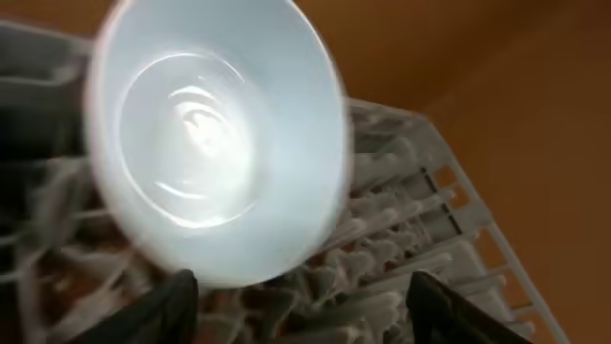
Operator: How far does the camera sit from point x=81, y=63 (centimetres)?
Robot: Close to 14 cm.
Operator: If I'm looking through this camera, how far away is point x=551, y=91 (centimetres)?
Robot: That's 48 cm.
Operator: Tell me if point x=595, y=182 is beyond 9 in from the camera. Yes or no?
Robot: Yes
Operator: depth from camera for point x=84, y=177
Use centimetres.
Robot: 19 cm, roughly.
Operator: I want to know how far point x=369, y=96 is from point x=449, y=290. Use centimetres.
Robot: Approximately 43 cm.
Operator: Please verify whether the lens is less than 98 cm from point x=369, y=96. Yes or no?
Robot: Yes
